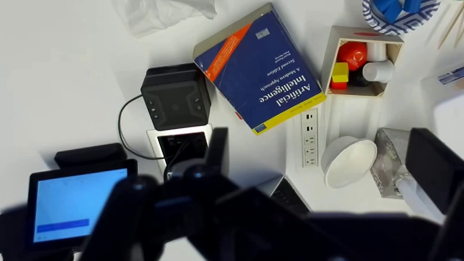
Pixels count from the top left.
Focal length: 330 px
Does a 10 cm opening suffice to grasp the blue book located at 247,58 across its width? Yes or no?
No
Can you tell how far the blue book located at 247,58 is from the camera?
Roughly 26.3 in from the viewpoint.
